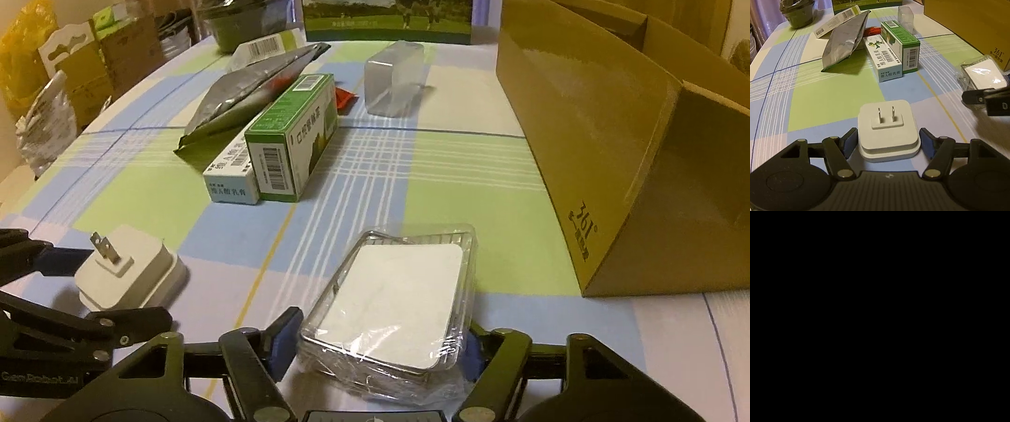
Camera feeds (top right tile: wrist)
> farther from camera: the spot at 888,117 than the silver bag at 846,41?
No
> i need the depth for the white plug block at 888,130
(Unit: mm)
137 millimeters
> Guess how far the spot at 860,66 is from the lens. (Unit: mm)
258 millimeters
> What's the range from the camera to the spot at 866,132, in mm?
137 millimeters
> Distance of the spot at 801,119 from the lens, in mm?
192 millimeters
> Depth estimate for the spot at 993,100, please. (Unit: mm)
106 millimeters
